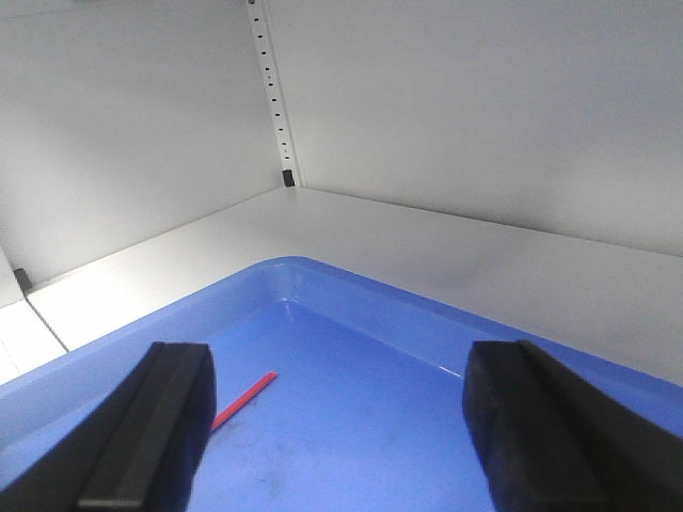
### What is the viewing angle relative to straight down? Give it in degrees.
65

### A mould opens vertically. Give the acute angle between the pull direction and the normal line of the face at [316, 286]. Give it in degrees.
69

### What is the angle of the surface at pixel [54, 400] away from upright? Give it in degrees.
21

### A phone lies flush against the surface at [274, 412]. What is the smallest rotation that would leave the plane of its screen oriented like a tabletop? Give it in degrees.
0

